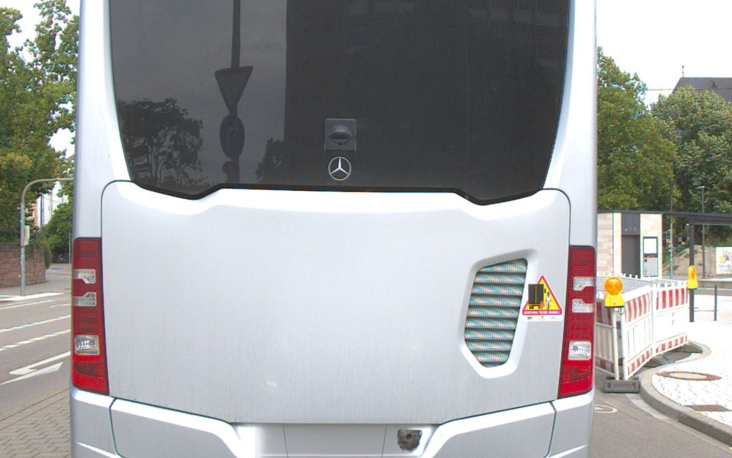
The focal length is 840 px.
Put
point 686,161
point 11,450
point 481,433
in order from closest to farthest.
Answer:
1. point 481,433
2. point 11,450
3. point 686,161

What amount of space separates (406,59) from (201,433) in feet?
6.08

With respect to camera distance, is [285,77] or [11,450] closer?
[285,77]

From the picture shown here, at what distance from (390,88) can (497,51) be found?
52 centimetres

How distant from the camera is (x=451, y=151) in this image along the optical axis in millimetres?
3838

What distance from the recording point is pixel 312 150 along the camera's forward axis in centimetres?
380

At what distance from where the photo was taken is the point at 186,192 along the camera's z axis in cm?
385

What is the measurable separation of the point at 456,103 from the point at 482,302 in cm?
88

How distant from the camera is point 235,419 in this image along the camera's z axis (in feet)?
12.3

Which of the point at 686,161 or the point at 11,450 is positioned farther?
the point at 686,161

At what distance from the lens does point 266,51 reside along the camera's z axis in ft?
12.3

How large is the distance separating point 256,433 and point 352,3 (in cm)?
192

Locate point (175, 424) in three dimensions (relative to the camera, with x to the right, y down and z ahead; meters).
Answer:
(-0.85, 0.83, 3.75)

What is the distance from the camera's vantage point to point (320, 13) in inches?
150

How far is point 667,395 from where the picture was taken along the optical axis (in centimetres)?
882

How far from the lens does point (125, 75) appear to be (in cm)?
391

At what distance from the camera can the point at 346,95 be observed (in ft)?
12.5

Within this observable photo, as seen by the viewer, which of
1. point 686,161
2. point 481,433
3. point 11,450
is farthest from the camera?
point 686,161

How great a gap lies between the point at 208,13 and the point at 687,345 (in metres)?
11.6

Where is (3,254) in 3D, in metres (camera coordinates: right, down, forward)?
(-19.81, 1.37, 46.36)

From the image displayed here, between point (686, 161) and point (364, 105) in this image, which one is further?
point (686, 161)

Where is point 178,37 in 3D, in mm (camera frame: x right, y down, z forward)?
(-849, -827, 3853)

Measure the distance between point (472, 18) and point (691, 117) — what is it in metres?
79.6
